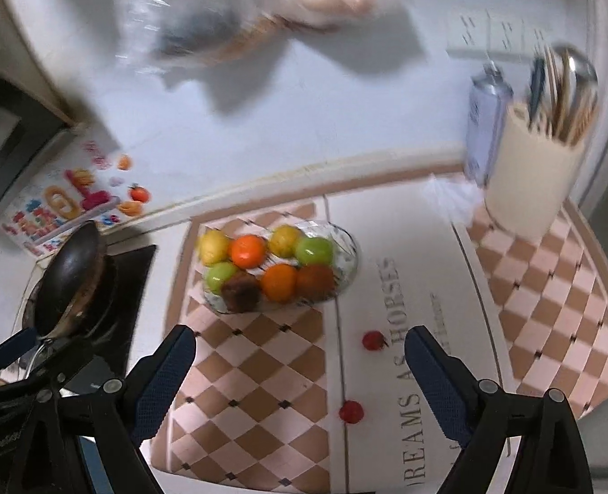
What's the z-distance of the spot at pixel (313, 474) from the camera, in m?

0.273 meters

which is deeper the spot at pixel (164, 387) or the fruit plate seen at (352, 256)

The fruit plate seen at (352, 256)

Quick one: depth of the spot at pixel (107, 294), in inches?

18.4 inches

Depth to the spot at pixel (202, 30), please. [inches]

9.3 inches

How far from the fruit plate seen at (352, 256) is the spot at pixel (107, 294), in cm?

49.9 centimeters

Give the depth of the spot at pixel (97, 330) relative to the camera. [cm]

46.0 centimeters

